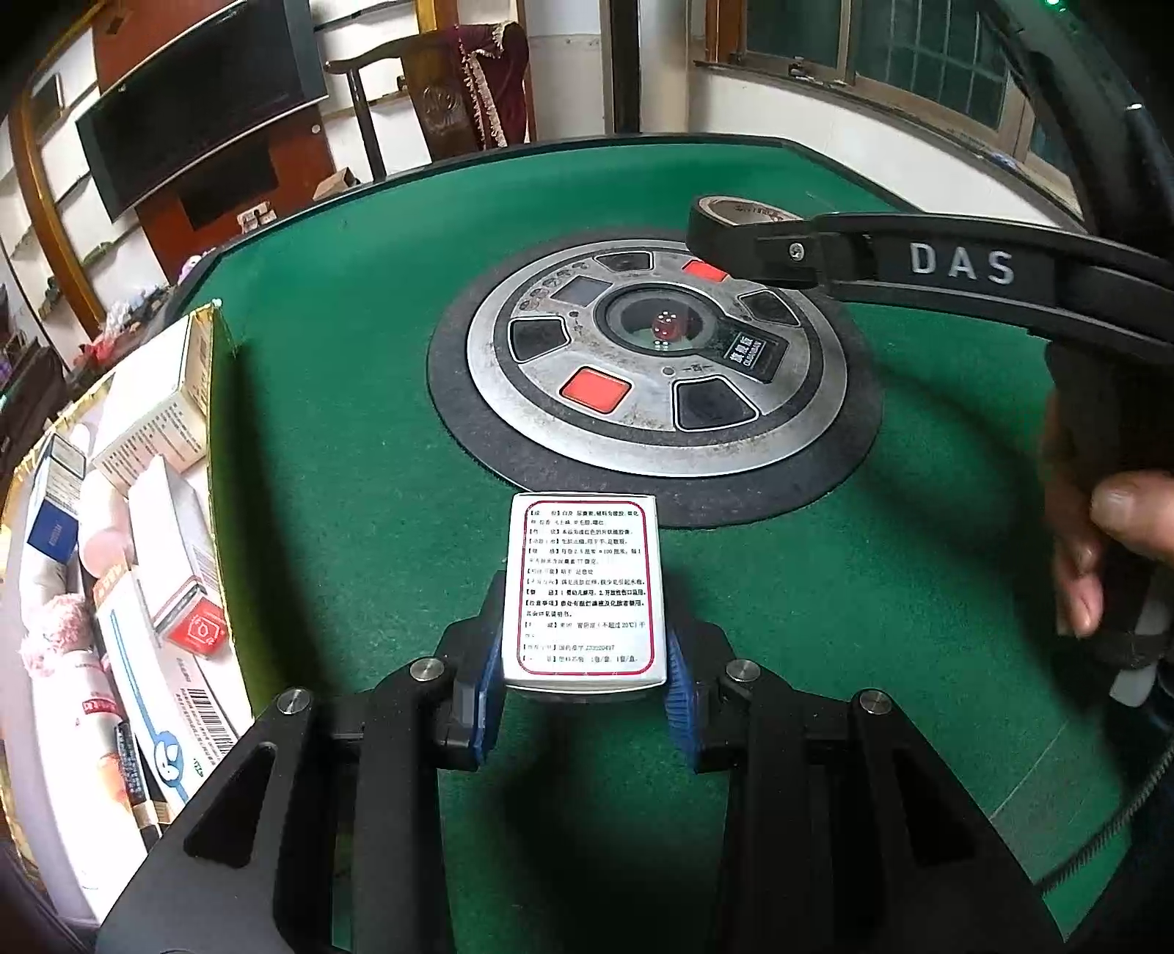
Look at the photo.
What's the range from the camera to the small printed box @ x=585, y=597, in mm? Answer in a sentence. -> It's about 93 millimeters away.
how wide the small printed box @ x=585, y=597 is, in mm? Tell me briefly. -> 33 millimeters wide.
